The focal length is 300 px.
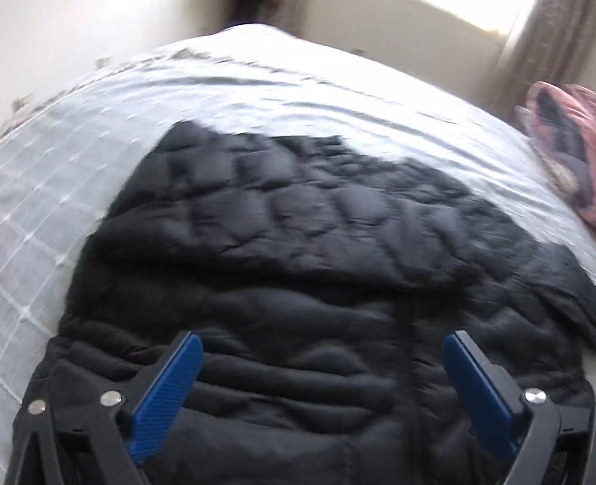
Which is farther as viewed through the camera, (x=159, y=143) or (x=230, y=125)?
(x=230, y=125)

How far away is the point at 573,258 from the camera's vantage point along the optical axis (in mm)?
363

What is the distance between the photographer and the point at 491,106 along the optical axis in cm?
178.9

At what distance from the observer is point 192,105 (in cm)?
48.7

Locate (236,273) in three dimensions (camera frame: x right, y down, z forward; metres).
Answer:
(-0.048, 0.024, 0.230)

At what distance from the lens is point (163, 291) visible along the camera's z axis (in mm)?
210

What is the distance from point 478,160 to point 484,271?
444 millimetres

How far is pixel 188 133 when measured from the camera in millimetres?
320

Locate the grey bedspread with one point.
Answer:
(2,248)

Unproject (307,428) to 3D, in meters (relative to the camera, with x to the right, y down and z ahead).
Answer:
(0.004, 0.114, 0.159)

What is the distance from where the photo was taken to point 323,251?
0.252 metres

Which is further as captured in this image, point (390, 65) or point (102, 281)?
point (390, 65)

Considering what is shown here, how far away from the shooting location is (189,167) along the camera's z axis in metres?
0.279

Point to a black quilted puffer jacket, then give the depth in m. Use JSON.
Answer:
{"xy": [313, 277], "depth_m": 0.236}

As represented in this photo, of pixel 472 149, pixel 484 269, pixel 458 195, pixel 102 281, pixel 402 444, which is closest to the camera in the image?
pixel 402 444

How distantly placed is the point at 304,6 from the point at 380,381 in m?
2.587

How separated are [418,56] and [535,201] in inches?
75.84

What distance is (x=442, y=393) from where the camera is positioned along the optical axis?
19.0 centimetres

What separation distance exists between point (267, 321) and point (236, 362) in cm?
3.9
